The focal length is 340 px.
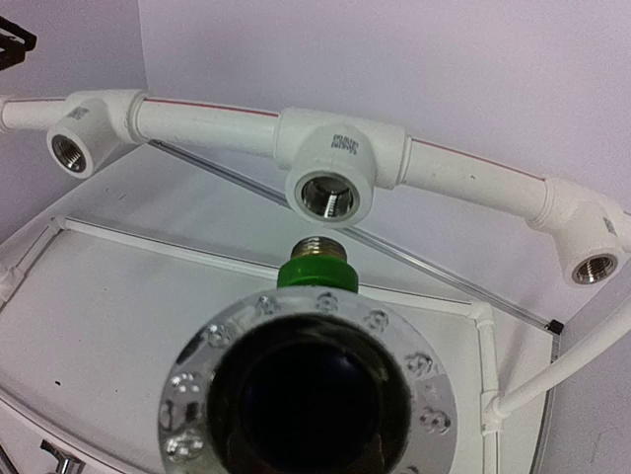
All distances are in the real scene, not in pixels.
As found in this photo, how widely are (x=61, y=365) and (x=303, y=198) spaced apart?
525 millimetres

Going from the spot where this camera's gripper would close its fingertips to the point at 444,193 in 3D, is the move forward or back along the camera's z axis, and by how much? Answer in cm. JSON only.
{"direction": "forward", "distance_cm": 6.9}

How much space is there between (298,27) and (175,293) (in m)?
0.499

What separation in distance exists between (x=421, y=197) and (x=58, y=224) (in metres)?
0.743

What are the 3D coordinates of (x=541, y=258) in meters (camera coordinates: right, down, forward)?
(0.416, 0.036, 0.508)

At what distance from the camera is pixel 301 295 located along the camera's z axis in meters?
0.072

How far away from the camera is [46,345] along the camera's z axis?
435mm

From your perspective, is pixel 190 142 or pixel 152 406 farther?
pixel 152 406

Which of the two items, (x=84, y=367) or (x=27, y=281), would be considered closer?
(x=84, y=367)

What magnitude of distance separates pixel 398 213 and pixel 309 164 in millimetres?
522

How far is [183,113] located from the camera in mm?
166

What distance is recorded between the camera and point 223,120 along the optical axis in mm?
164

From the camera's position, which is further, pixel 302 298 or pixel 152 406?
pixel 152 406

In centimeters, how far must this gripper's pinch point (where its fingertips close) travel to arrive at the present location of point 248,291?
47.9

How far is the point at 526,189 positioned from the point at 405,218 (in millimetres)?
486

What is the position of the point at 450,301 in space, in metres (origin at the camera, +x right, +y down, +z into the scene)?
(0.251, 0.113, 0.561)

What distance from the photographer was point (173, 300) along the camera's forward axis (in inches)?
20.92

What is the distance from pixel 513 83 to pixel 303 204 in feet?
1.377

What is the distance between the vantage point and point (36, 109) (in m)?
0.177

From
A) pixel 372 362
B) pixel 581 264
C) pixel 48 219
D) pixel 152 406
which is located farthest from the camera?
pixel 48 219

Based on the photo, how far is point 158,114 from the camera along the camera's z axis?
6.57 inches

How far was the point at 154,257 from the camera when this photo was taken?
591 millimetres

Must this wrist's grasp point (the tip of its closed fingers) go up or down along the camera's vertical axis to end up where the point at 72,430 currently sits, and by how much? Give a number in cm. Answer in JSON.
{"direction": "down", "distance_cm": 22.5}

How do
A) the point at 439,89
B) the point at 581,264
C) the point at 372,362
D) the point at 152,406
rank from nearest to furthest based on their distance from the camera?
1. the point at 372,362
2. the point at 581,264
3. the point at 152,406
4. the point at 439,89

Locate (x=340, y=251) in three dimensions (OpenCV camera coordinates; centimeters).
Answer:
(1.1, 0.5, 11.7)

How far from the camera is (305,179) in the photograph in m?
0.141

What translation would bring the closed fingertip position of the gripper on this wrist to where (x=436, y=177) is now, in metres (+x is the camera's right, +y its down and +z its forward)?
(0.060, -0.081, 0.062)
